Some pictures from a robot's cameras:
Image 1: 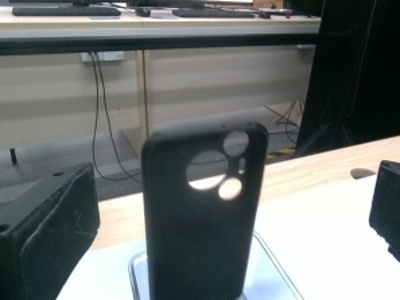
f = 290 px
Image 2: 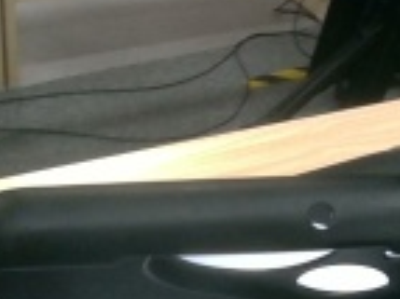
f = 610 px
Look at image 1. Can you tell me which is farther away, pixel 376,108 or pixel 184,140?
Pixel 376,108
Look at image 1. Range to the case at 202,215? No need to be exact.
Approximately 19 centimeters
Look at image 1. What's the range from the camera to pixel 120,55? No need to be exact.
Approximately 128 centimeters
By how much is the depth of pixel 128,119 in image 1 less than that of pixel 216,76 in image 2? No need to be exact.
45 centimeters
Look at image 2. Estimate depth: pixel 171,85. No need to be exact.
Approximately 182 centimeters
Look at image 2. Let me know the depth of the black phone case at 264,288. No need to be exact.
Approximately 9 centimeters
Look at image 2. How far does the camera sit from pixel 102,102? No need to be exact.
Approximately 170 centimeters
